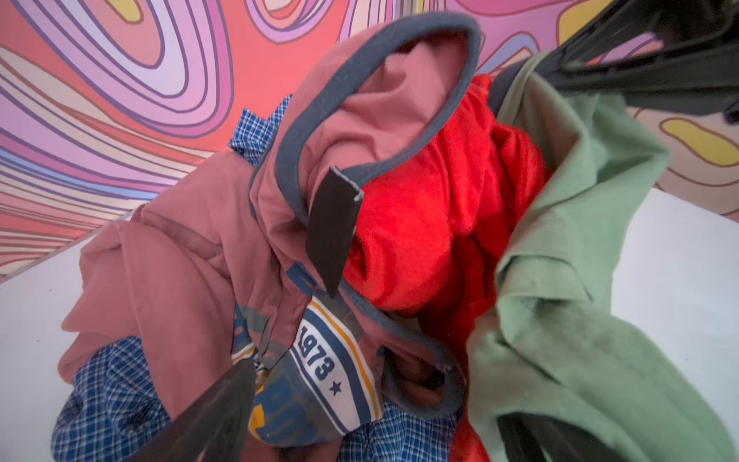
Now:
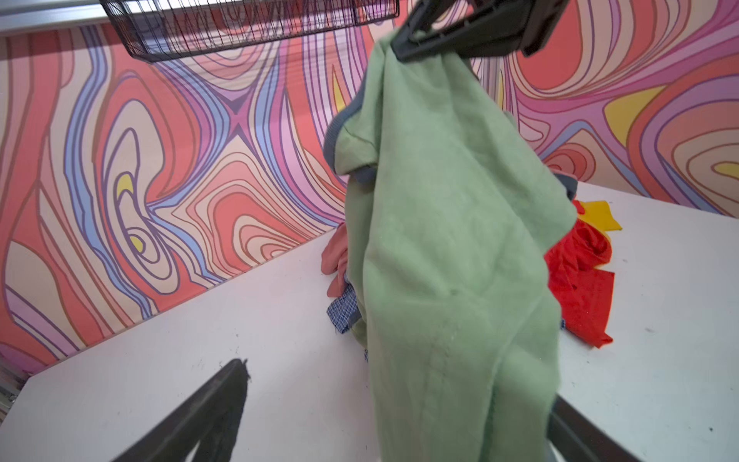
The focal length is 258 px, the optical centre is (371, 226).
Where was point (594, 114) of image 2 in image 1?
[543, 26]
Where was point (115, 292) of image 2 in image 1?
out of view
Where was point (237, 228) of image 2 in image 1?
out of view
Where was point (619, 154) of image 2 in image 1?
hidden
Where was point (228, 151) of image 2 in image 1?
out of view
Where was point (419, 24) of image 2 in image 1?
moved
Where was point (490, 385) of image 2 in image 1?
moved
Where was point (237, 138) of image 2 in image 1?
out of view
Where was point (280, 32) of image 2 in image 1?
out of view
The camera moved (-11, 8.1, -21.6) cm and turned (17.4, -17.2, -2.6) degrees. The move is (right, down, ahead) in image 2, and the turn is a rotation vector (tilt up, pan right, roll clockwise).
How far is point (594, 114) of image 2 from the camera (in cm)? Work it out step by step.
In image 1: (543, 26)
Lens distortion: small, but non-square pixels can throw off triangulation
Depth ~ 58.7 cm
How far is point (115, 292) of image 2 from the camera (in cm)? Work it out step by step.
In image 1: out of view, so can't triangulate
Depth ~ 49.6 cm
